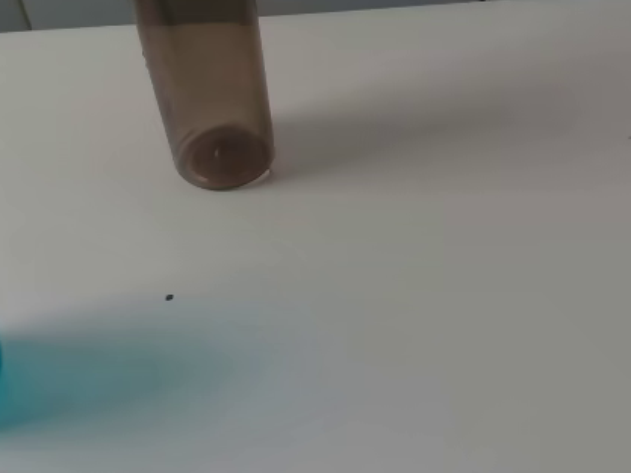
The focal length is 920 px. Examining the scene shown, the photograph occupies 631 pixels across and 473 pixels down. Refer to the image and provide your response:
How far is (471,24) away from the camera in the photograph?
617 mm

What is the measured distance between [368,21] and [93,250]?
0.825ft

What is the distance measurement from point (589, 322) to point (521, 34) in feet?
0.781

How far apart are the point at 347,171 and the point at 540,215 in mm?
112

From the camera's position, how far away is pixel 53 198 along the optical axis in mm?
527

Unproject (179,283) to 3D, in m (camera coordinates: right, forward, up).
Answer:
(-0.070, 0.478, -0.024)

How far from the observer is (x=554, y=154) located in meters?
0.529

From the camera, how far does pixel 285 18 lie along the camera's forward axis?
2.059 feet

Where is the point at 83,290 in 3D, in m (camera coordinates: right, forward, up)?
(-0.119, 0.479, -0.028)

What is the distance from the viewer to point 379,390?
42.6 cm

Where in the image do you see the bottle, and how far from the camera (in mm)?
(198,56), 460 mm

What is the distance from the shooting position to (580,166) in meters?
0.522

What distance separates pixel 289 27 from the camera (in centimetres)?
62.8

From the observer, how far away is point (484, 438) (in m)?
0.405

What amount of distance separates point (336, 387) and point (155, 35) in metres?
0.191
